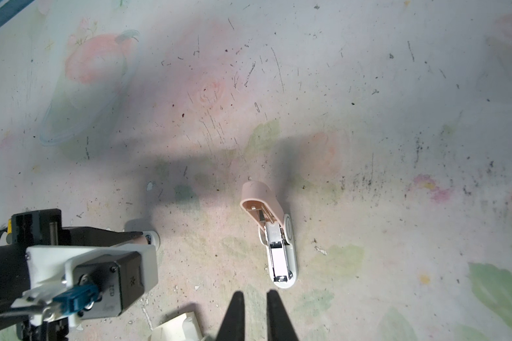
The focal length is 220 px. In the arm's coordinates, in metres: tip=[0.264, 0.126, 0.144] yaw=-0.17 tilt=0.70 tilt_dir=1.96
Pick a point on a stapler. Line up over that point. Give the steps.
Stapler: pixel (275, 242)
Spot straight below the gripper: (305, 246)
Gap right in the picture ~ -0.024 m
Gap up in the picture ~ 0.004 m
Picture right, in the arm's axes = (cos(yaw), sin(yaw)) = (cos(-0.17), sin(-0.17)) = (0.986, -0.169)
Picture up, in the arm's axes = (-sin(yaw), cos(yaw)) = (0.169, 0.986)
Move = gap right * picture right + gap up * picture up = -0.024 * (0.986, -0.169) + 0.004 * (0.169, 0.986) = (-0.023, 0.008) m
Target = tip + move = (0.264, 0.126) + (-0.023, 0.008) = (0.241, 0.134) m
Length of the move = sqrt((-0.023)**2 + 0.008**2) = 0.024 m
Lined up before moving (within 0.02 m)? 0.024 >= 0.02, so no
